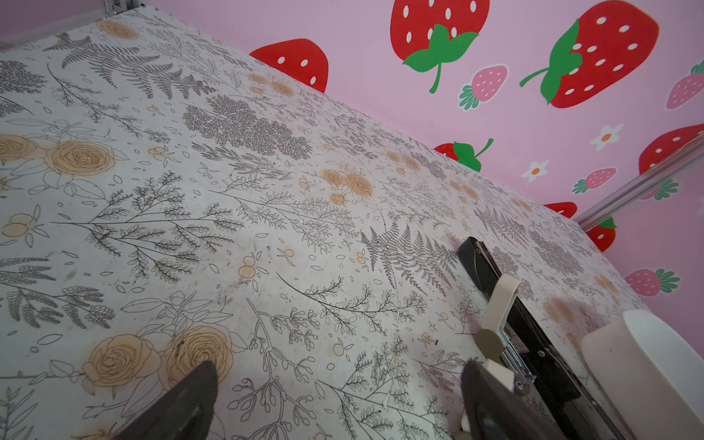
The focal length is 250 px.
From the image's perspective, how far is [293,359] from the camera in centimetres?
17.5

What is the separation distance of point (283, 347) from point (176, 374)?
0.07m

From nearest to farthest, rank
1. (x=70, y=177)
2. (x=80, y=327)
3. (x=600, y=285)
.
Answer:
1. (x=80, y=327)
2. (x=70, y=177)
3. (x=600, y=285)

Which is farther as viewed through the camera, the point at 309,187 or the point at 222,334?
the point at 309,187

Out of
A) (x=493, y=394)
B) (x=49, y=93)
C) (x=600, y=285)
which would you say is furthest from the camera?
(x=600, y=285)

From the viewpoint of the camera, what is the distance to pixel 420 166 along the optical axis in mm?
496

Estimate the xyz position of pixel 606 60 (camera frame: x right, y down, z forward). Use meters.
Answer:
(0.497, -0.292, 0.528)

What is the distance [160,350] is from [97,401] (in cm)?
3.2

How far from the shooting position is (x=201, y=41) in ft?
1.33

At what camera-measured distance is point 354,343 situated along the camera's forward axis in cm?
20.4

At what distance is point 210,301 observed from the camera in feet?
0.57

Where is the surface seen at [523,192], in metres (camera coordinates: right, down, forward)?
(0.482, -0.069, 0.733)

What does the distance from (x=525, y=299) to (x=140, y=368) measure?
0.44 metres

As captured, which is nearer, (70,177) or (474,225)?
(70,177)

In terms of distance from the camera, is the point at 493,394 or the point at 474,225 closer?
the point at 493,394

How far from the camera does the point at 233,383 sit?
0.15 m

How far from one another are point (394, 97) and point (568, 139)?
44.2 centimetres

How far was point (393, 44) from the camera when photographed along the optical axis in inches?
19.36

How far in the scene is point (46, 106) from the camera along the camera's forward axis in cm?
20.9

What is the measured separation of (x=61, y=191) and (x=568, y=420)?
47.6 centimetres

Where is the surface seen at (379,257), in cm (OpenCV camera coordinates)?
(3.0, 4.0, 28.3)

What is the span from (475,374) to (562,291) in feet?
1.59

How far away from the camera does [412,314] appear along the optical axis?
0.25 metres
